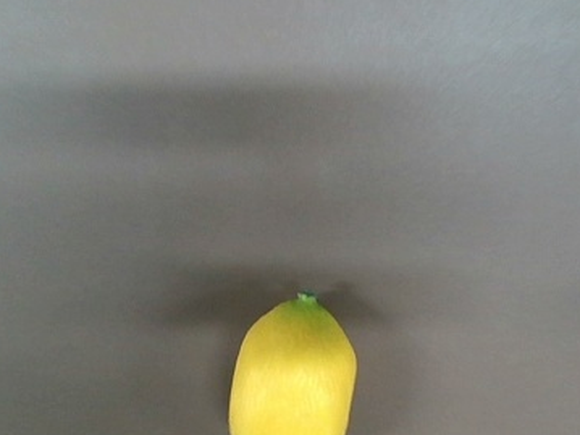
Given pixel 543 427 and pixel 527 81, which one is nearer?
pixel 527 81

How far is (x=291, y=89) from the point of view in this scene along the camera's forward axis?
0.30m

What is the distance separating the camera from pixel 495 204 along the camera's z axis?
0.29m

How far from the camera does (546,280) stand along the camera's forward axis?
299 millimetres

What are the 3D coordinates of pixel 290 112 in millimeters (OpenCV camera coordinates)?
(0, -50, 301)

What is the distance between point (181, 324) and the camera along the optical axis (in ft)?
1.10

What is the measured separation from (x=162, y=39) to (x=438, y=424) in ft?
0.79

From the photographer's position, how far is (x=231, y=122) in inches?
12.05

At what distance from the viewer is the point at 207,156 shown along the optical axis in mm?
312

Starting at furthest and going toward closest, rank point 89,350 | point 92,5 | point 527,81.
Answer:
point 89,350 > point 92,5 > point 527,81

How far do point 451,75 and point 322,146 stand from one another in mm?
69

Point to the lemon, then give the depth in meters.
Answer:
[294, 387], 0.271 meters

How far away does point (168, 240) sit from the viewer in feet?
1.07

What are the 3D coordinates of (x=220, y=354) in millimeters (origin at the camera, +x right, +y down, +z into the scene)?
(-37, 73, 336)

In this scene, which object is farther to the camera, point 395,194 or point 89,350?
point 89,350

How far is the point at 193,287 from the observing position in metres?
0.33

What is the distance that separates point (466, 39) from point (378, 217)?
9.2 cm

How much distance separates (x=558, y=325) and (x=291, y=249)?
0.460ft
